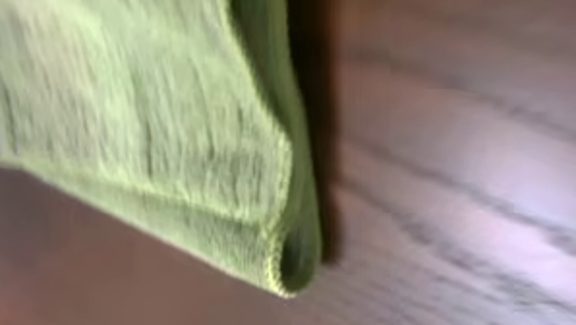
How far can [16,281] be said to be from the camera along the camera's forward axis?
42.4cm

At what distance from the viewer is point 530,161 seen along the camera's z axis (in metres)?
0.130

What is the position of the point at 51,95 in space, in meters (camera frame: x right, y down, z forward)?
(-0.092, -0.026, 0.266)

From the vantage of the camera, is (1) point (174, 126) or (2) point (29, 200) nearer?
(1) point (174, 126)

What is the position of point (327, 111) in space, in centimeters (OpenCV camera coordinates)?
(1.1, -1.4, 17.0)

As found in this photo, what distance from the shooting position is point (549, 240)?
0.132 m

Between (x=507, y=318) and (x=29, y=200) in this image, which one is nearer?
(x=507, y=318)

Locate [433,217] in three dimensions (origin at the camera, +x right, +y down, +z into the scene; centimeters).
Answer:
(3.7, 1.4, 15.5)

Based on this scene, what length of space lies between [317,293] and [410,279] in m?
0.041

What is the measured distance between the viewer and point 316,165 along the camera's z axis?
181 mm

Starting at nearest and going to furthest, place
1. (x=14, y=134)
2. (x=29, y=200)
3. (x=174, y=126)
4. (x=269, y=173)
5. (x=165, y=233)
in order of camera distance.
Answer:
(x=269, y=173) < (x=174, y=126) < (x=165, y=233) < (x=14, y=134) < (x=29, y=200)

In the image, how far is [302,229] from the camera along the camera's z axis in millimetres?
181

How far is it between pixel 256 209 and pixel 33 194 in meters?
0.199

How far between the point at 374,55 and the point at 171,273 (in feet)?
0.500

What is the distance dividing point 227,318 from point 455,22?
15.8cm

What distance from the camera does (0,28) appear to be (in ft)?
0.905

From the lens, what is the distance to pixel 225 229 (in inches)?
7.95

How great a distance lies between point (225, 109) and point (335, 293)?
0.065 meters

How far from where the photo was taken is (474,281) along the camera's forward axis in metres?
0.152

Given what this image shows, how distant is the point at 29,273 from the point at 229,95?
272 millimetres

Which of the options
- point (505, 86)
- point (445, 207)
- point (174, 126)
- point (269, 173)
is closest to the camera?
point (505, 86)

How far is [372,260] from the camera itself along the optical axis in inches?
6.95

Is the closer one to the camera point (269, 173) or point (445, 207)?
point (445, 207)
